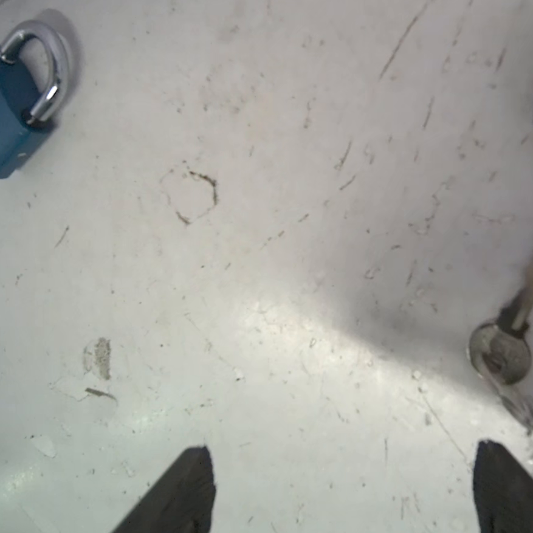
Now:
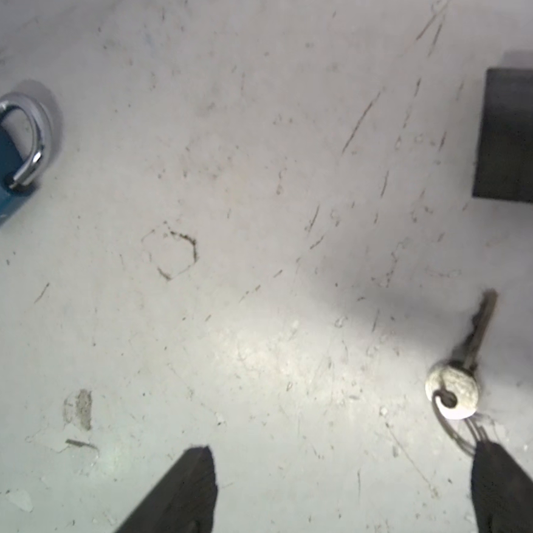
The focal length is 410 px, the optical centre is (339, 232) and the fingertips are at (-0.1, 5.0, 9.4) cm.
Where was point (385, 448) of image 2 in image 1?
[416, 415]
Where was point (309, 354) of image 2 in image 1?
[335, 308]
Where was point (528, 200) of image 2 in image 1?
out of view
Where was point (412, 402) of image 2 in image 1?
[450, 366]
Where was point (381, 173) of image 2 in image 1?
[425, 101]
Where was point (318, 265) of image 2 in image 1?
[349, 209]
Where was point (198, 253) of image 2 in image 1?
[218, 195]
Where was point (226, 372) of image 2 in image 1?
[246, 325]
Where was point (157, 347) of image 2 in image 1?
[175, 297]
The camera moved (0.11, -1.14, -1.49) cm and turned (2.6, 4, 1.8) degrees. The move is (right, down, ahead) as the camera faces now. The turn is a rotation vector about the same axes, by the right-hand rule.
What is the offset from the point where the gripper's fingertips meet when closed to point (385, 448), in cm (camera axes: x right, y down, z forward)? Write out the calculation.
Same point in image 1: (416, 415)
Lens distortion: small, but non-square pixels can throw off triangulation
Depth: about 13.9 cm
Right of the camera: about 1.6 cm
Down from the camera: about 6.9 cm
From the fingertips = (right, down, depth) - fingertips = (1.6, 6.9, 13.9) - (-0.1, 5.0, 9.4) = (1.7, 1.9, 4.5) cm
If I closed now, would that point be between the fingertips? no
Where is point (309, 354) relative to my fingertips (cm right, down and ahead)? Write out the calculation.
Same point in image 1: (335, 308)
Lens distortion: small, but non-square pixels can throw off triangulation
Depth: about 14.3 cm
Right of the camera: about -1.0 cm
Down from the camera: about 4.0 cm
From the fingertips = (right, down, depth) - fingertips = (-1.0, 4.0, 14.3) - (-0.1, 5.0, 9.4) = (-0.9, -1.0, 4.9) cm
If I closed now, would that point be between the fingertips? no
